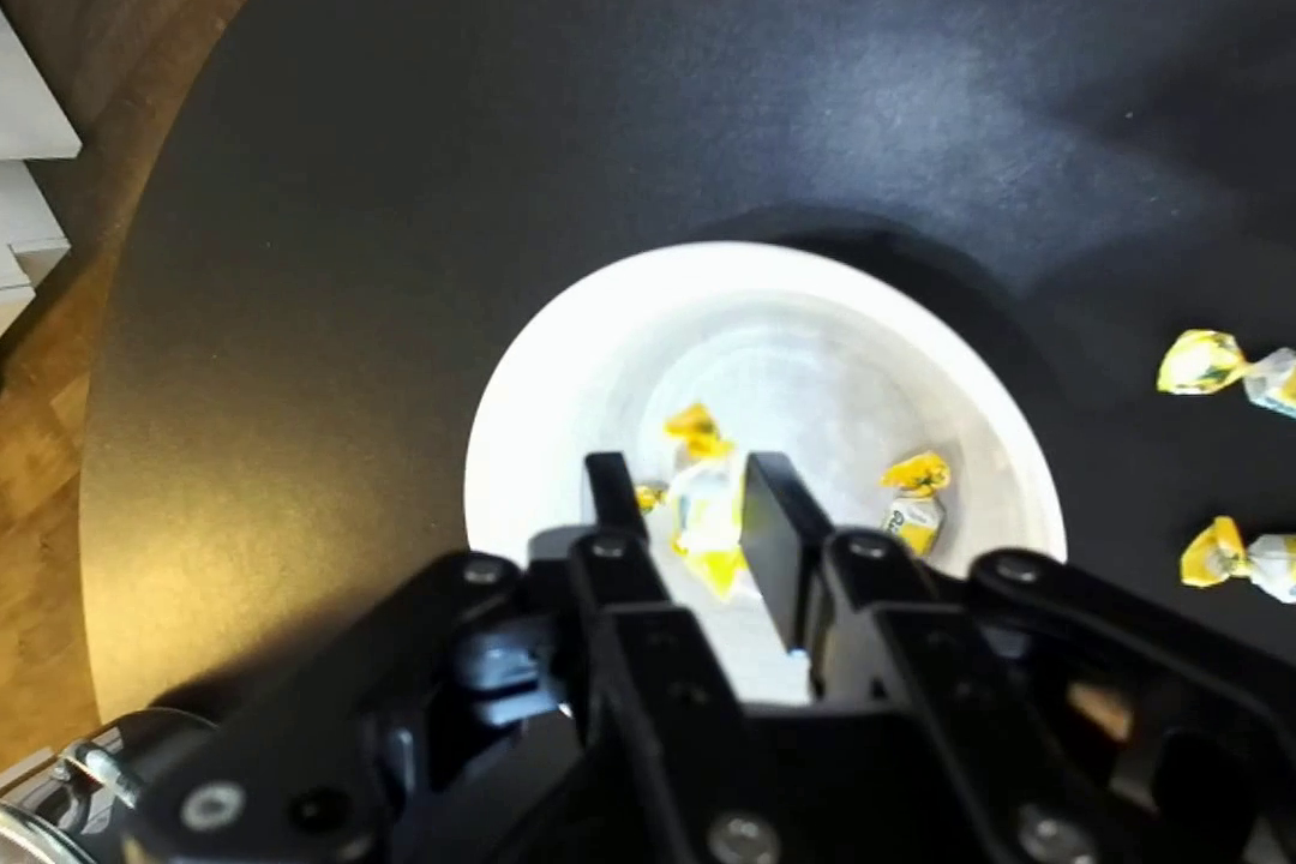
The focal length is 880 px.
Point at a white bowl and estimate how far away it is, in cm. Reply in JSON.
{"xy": [749, 328], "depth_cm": 27.8}
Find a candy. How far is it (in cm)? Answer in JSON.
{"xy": [919, 475], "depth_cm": 25.9}
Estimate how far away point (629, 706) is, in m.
0.088
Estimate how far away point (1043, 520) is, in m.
0.193
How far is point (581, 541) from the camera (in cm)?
12.7
